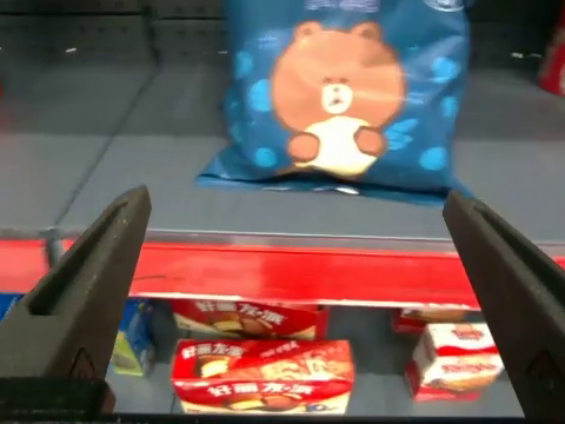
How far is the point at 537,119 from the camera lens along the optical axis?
381 mm

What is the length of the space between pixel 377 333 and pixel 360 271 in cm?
43.2

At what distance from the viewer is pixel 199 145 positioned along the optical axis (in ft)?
1.12

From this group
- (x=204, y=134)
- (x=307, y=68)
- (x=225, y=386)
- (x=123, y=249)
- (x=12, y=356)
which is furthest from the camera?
(x=225, y=386)

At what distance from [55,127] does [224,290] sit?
0.799 ft

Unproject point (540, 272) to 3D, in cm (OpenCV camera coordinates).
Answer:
(5.8, 1.4, 8.8)

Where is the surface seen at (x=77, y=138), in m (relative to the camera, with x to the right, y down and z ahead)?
(-0.188, -0.068, 0.351)

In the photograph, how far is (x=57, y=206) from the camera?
0.925 feet

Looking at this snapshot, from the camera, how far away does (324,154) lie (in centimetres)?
26.0

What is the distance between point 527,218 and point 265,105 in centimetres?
20.1

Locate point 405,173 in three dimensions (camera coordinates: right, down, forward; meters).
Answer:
(0.086, -0.027, 0.272)

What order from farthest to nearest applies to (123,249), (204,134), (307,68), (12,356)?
1. (204,134)
2. (307,68)
3. (123,249)
4. (12,356)

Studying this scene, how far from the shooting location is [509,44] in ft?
1.49

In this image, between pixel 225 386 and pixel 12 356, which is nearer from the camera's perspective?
pixel 12 356

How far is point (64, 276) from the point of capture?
84mm

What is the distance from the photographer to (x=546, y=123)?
37.6cm

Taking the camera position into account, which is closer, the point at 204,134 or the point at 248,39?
the point at 248,39

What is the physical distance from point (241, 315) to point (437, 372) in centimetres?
28.9

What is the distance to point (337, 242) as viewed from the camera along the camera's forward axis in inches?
10.43

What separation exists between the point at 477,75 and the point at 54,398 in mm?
509

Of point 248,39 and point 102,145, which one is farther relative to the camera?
point 102,145

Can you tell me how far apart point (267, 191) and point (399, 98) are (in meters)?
0.11

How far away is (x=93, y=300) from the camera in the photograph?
0.08 m
